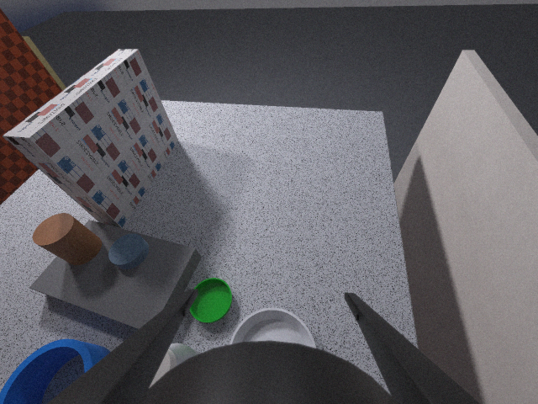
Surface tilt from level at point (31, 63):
90°
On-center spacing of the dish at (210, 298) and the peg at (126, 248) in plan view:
13.4 centimeters
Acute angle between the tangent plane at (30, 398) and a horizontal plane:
90°
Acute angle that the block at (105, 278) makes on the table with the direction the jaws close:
16°
